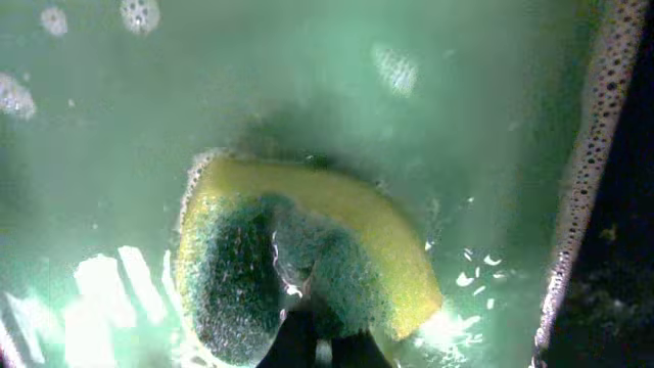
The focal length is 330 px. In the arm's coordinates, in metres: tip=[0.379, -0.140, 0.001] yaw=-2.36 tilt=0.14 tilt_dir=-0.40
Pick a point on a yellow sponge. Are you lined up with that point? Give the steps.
Yellow sponge: at (306, 255)
Going straight down, the gripper lands at: (327, 286)
Offset right in the image ≈ -0.005 m
Offset up in the image ≈ 0.019 m
Image right, in the arm's axes = (cos(yaw), sin(yaw)) = (cos(-2.36), sin(-2.36)) = (-0.710, -0.704)
Image up, in the arm's axes = (-sin(yaw), cos(yaw)) = (0.704, -0.710)
Move = offset right · image right + offset up · image up = -0.005 · (-0.710, -0.704) + 0.019 · (0.704, -0.710) = (0.017, -0.010) m
Goal = tip + move = (0.379, -0.140) + (0.017, -0.010) = (0.396, -0.150) m
Length of the move = √(0.017² + (-0.010)²) = 0.01972 m
Lined up (within 0.02 m)? 0.01972 < 0.02, so yes
